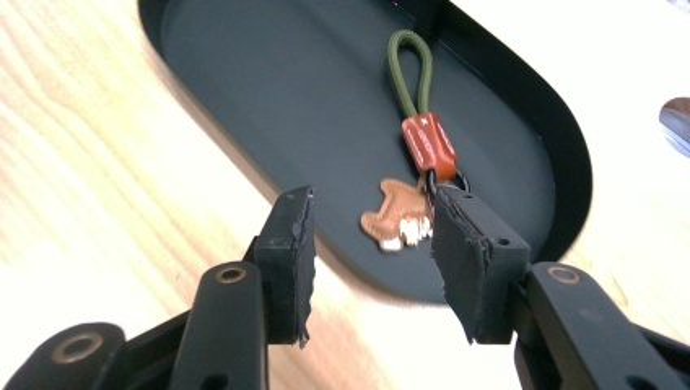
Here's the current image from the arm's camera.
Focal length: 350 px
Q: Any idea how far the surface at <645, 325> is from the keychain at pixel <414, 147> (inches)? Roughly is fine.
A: 6 inches
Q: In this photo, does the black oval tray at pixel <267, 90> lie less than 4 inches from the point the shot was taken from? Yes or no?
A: no
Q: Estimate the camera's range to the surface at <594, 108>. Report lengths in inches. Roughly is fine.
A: 9 inches
